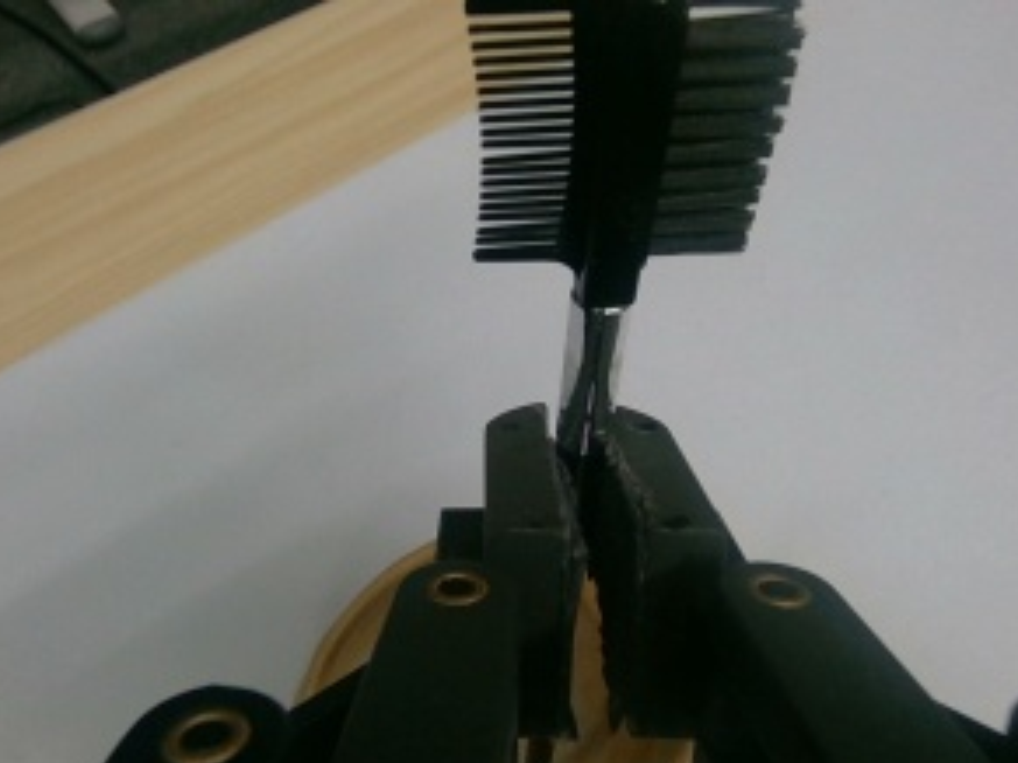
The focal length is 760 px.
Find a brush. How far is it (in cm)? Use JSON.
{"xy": [631, 85], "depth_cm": 7.6}
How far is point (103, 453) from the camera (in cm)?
22.5
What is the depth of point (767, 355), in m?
0.274
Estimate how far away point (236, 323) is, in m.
0.248
